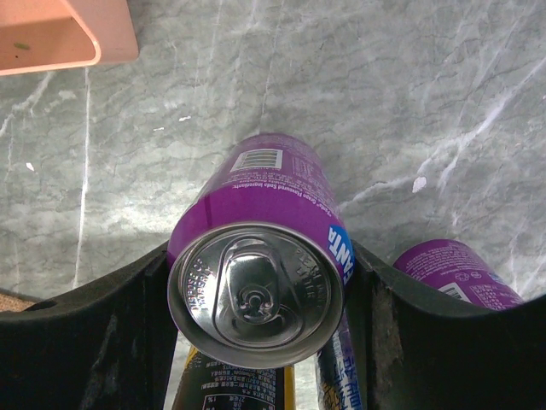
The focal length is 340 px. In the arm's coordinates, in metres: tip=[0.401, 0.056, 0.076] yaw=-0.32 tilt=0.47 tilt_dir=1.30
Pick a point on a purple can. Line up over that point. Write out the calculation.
Purple can: at (260, 258)
Going straight down, the gripper lands at: (272, 240)
Offset right in the picture ≈ -0.001 m
Offset up in the picture ≈ 0.022 m, ignoring height (the point only appears below the landing spot because of the viewpoint)
Picture right, in the arm's axes = (cos(yaw), sin(yaw)) = (cos(-0.32), sin(-0.32)) = (0.949, -0.315)
Picture up, in the arm's axes = (-sin(yaw), cos(yaw)) = (0.315, 0.949)
Move = offset right × picture right + offset up × picture up = -0.001 × (0.949, -0.315) + 0.022 × (0.315, 0.949) = (0.006, 0.021) m
Target = tip + move = (0.401, 0.056) + (0.006, 0.021) = (0.407, 0.077) m
Distance to move = √(0.006² + 0.021²) = 0.022 m
Already lined up (within 0.02 m)? 0.022 ≥ 0.02, so no
